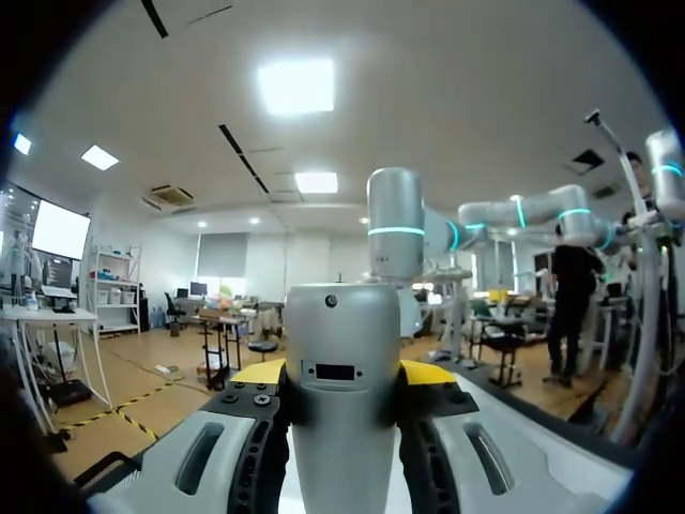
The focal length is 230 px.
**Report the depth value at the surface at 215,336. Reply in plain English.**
Roughly 3.68 m from the viewpoint.

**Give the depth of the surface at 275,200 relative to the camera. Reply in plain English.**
Looks like 3.82 m.

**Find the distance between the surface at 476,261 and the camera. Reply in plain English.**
Its depth is about 4.47 m.

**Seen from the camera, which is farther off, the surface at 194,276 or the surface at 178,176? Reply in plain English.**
The surface at 194,276.

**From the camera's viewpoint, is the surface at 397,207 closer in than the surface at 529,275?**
yep

